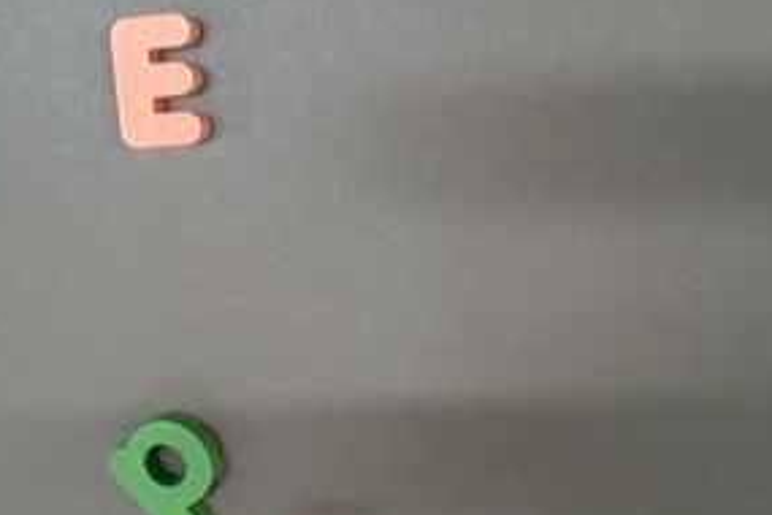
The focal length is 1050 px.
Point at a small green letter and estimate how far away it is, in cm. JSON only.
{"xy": [172, 497], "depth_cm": 27.0}
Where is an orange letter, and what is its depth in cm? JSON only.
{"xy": [147, 82], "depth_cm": 25.4}
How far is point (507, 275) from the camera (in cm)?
25.8
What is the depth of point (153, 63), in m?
0.25
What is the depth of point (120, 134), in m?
0.26
